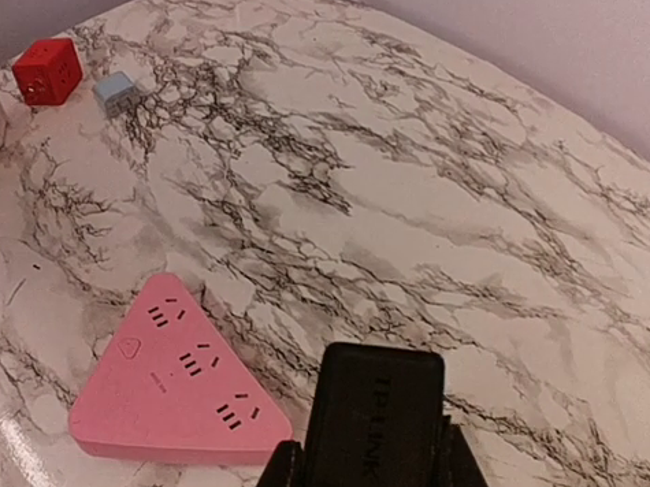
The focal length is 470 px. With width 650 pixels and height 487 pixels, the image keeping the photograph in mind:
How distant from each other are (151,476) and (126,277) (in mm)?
157

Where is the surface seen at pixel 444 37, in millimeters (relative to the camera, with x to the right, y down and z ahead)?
(163, -285, 598)

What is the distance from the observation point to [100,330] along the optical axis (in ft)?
1.068

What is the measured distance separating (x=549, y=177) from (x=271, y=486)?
44.3cm

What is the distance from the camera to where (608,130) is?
49.6 centimetres

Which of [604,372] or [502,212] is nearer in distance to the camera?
[604,372]

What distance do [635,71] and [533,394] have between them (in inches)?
15.04

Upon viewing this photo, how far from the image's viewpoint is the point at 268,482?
0.078 m

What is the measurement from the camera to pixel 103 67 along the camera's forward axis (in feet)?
1.739

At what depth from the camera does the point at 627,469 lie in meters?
0.266

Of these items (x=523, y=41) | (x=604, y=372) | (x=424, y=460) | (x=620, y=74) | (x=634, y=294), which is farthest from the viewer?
(x=523, y=41)

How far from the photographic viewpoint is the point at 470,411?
0.983ft

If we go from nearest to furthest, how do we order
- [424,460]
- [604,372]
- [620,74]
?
1. [424,460]
2. [604,372]
3. [620,74]

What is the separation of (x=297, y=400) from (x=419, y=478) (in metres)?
0.235

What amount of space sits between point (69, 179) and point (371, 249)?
0.297 meters

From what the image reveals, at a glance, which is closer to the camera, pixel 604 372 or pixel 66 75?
pixel 604 372

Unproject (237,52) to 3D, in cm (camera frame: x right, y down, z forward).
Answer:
(-11.1, -23.5, 54.8)

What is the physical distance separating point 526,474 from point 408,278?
171mm

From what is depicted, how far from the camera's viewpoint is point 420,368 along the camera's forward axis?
94 mm

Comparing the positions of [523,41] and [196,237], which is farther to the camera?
[523,41]

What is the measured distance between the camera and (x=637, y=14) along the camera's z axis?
1.273 feet

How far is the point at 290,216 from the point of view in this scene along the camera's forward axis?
0.395 meters

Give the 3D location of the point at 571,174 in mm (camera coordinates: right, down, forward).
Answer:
(254, -70, 440)
